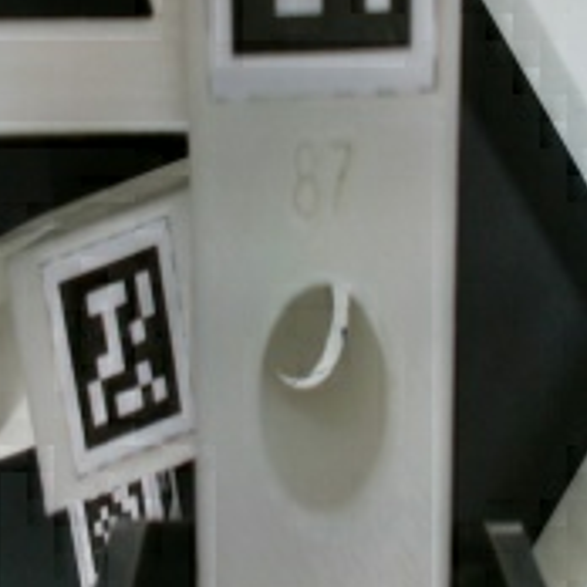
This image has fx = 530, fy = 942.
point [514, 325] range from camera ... 8 inches
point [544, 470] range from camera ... 9 inches
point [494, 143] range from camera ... 8 inches
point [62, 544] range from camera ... 8 inches
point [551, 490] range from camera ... 9 inches
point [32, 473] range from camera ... 8 inches
